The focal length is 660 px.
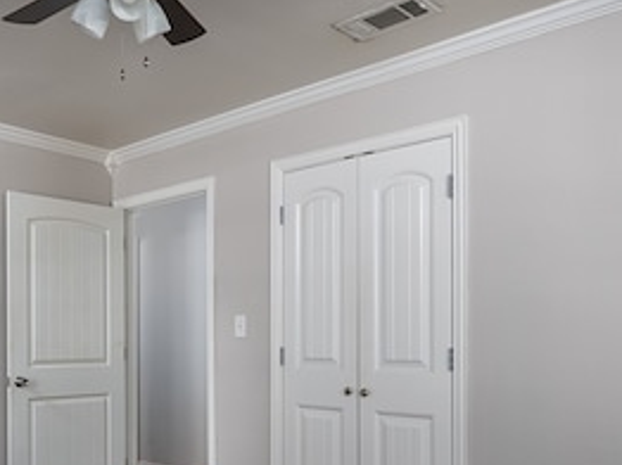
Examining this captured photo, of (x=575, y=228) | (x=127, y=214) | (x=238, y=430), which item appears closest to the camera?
(x=575, y=228)

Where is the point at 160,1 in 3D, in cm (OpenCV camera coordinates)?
(-52, -75, 228)

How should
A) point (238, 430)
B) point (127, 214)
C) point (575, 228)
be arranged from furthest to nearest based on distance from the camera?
1. point (127, 214)
2. point (238, 430)
3. point (575, 228)

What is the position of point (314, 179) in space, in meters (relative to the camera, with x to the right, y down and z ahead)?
(-0.02, -0.27, 3.80)

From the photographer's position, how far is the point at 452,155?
11.1 feet

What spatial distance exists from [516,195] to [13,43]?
2316 mm

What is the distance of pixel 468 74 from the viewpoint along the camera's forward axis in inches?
135

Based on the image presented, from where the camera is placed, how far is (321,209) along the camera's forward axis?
12.3 ft

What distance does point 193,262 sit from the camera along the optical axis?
6198 mm

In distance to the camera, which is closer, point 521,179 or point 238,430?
point 521,179

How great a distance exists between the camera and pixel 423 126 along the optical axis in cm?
349

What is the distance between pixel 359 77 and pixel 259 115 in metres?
0.64

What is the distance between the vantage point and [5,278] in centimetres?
390

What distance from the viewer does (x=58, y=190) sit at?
4.40 m

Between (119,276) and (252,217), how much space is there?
1.20 meters

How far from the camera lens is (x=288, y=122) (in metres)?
3.96

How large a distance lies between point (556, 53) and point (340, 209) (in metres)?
1.12

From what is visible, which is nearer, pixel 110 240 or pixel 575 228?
pixel 575 228

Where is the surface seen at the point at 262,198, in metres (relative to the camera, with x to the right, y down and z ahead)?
(-0.31, -0.18, 3.98)

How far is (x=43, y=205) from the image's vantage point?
4146 mm

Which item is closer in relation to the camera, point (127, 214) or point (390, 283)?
point (390, 283)

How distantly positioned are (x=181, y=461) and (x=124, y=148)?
300 cm

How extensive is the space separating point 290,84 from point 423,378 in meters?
1.68
